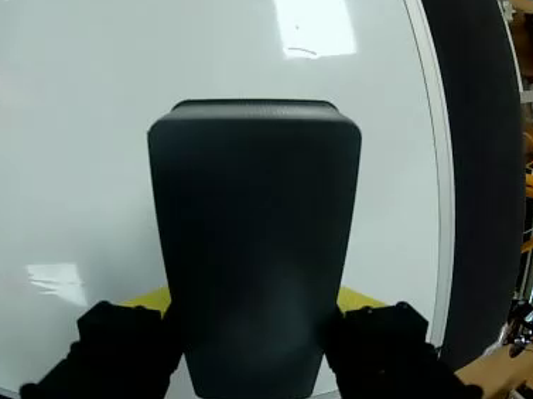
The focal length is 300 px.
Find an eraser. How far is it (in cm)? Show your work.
Position in the image: (255, 245)
Edges: (161, 250), (345, 250)
Size in pixels = 345 - 161 = 184 px
Physical size ≈ 4.9 cm
Depth = focal length × physical size / size in pixels = 300 × 4.9 / 184 = 8.0 cm
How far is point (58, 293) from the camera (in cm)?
18.1
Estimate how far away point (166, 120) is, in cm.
6.5
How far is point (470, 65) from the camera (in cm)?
18.3
